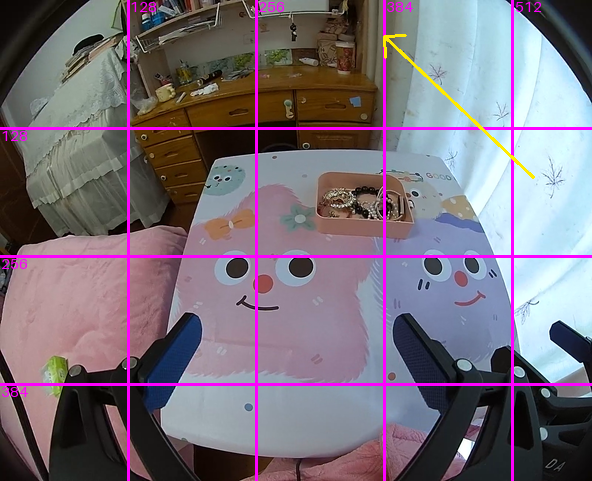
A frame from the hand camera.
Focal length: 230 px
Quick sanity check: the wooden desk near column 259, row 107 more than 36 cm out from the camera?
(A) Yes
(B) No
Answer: (A) Yes
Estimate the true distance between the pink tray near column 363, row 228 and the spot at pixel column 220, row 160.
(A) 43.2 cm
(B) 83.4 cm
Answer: (A) 43.2 cm
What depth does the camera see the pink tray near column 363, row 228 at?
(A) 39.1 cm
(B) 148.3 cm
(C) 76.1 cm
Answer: (A) 39.1 cm
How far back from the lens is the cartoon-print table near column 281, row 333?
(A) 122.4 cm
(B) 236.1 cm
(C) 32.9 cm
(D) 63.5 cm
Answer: (C) 32.9 cm
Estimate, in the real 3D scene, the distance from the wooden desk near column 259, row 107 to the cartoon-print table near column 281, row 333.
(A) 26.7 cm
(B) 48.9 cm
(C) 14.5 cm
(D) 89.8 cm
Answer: (D) 89.8 cm
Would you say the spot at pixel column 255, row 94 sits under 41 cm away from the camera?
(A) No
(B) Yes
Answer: (A) No
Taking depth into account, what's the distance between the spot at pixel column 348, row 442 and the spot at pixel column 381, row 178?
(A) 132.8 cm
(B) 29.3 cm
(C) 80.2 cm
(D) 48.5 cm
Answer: (D) 48.5 cm
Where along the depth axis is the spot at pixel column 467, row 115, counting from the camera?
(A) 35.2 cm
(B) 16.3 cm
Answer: (A) 35.2 cm
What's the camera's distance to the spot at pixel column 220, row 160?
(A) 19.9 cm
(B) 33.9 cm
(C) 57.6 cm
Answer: (C) 57.6 cm
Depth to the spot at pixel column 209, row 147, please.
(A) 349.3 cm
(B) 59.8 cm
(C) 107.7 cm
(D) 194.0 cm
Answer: (C) 107.7 cm
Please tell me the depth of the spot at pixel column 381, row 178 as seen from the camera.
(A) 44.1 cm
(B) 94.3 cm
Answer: (A) 44.1 cm
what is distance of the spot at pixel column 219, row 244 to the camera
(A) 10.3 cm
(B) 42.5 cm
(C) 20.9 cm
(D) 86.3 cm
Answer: (B) 42.5 cm
